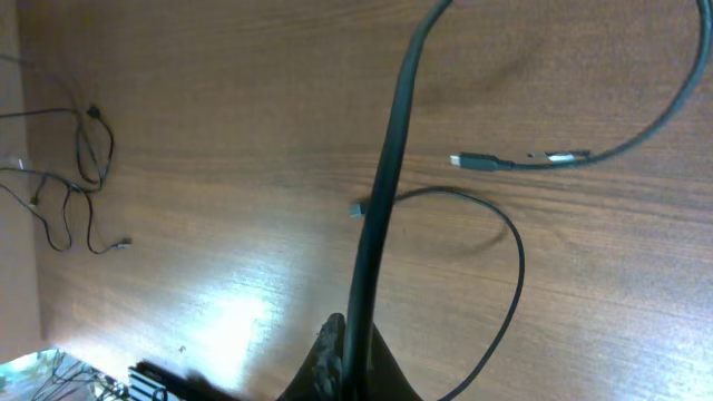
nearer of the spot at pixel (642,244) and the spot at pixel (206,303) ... The spot at pixel (642,244)
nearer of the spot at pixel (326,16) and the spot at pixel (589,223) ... The spot at pixel (589,223)
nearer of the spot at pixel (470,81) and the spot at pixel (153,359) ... The spot at pixel (470,81)
